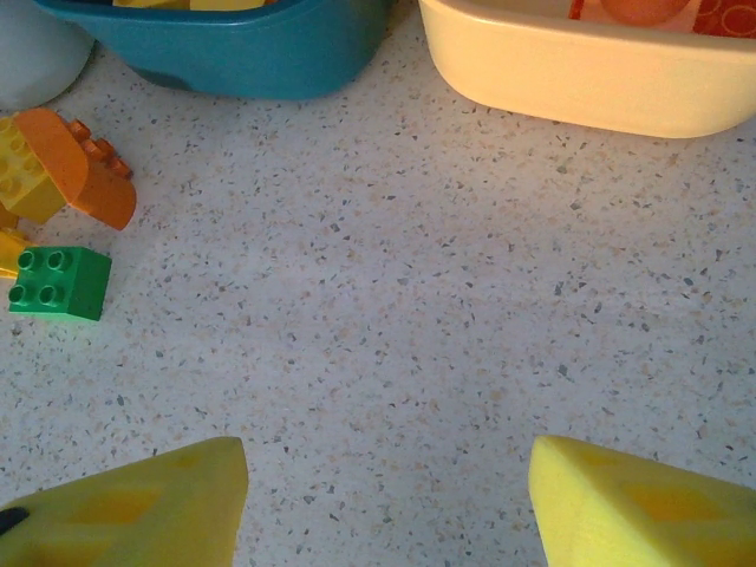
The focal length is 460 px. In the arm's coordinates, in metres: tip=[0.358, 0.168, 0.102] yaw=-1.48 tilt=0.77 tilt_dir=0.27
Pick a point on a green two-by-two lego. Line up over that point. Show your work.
Green two-by-two lego: at (62, 282)
Where the gripper would land: (426, 444)
Error right in the picture ≈ -0.159 m
Error up in the picture ≈ 0.069 m
Picture right, in the arm's axes = (cos(yaw), sin(yaw)) = (cos(-1.48), sin(-1.48)) = (0.091, -0.996)
Picture up, in the arm's axes = (-sin(yaw), cos(yaw)) = (0.996, 0.091)
Move = error right · picture right + error up · picture up = -0.159 · (0.091, -0.996) + 0.069 · (0.996, 0.091) = (0.054, 0.165) m
Target = tip + move = (0.358, 0.168) + (0.054, 0.165) = (0.412, 0.333) m
Distance to move = √(0.054² + 0.165²) = 0.174 m
Lined up to begin with (within 0.02 m)? 0.174 ≥ 0.02, so no
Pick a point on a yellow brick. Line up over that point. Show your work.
Yellow brick: at (30, 194)
Where the gripper would land: (426, 444)
Error right in the picture ≈ -0.186 m
Error up in the picture ≈ 0.114 m
Picture right, in the arm's axes = (cos(yaw), sin(yaw)) = (cos(-1.48), sin(-1.48)) = (0.091, -0.996)
Picture up, in the arm's axes = (-sin(yaw), cos(yaw)) = (0.996, 0.091)
Move = error right · picture right + error up · picture up = -0.186 · (0.091, -0.996) + 0.114 · (0.996, 0.091) = (0.097, 0.196) m
Target = tip + move = (0.358, 0.168) + (0.097, 0.196) = (0.455, 0.364) m
Distance to move = √(0.097² + 0.196²) = 0.219 m
Lined up to begin with (within 0.02 m)? 0.219 ≥ 0.02, so no
